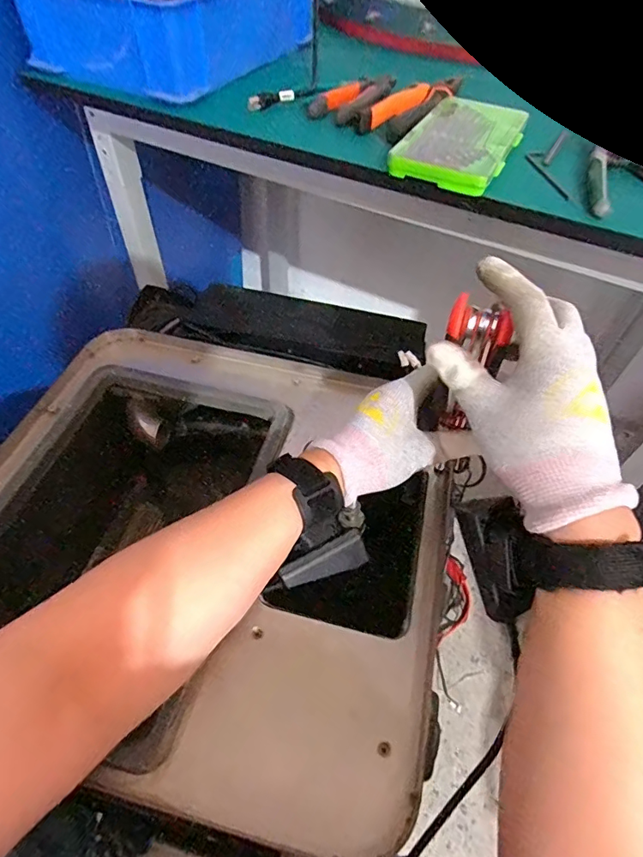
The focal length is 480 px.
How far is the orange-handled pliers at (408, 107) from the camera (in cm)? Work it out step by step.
Opposite edges: (355, 129), (461, 80)
Actual span parallel to the image plane ≈ 13.3 cm
Apparent span = √((461 - 355)² + (129 - 80)²) = 117 px
Depth = focal length · actual span / apparent span = 480 · 13.3 / 117 = 54.6 cm
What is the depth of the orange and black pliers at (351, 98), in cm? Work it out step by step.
Opposite edges: (306, 111), (394, 84)
Actual span parallel to the image plane ≈ 11.1 cm
Apparent span = √((394 - 306)² + (111 - 84)²) = 92 px
Depth = focal length · actual span / apparent span = 480 · 11.1 / 92 = 57.9 cm
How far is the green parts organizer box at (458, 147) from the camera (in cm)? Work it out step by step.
Opposite edges: (397, 142), (503, 169)
Actual span parallel to the image plane ≈ 11.3 cm
Apparent span = √((503 - 397)² + (169 - 142)²) = 109 px
Depth = focal length · actual span / apparent span = 480 · 11.3 / 109 = 49.8 cm
